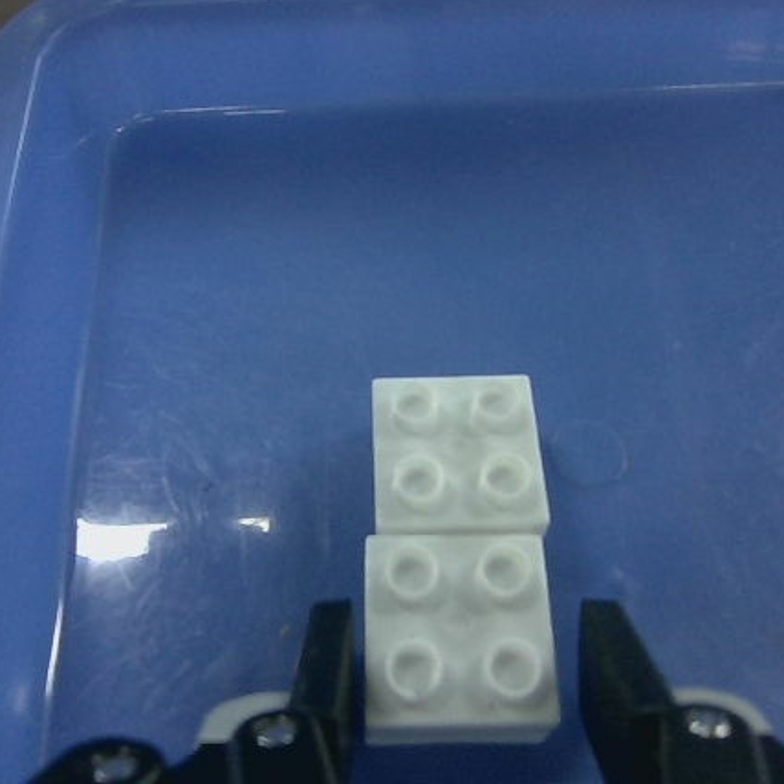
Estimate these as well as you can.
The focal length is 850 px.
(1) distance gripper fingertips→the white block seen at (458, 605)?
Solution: 19 millimetres
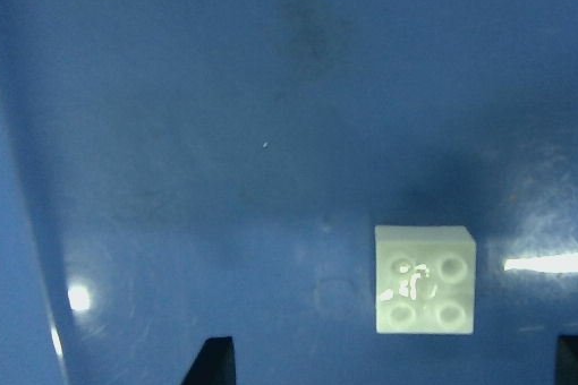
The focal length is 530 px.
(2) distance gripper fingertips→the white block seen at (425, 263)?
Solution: 26 millimetres
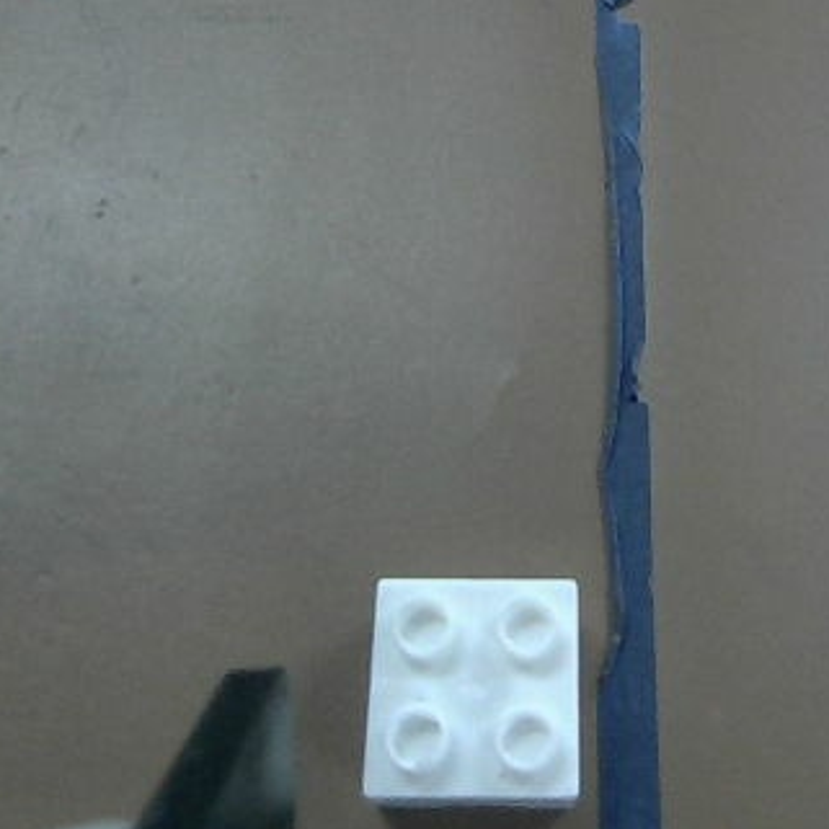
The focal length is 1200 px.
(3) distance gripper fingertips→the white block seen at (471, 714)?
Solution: 32 millimetres
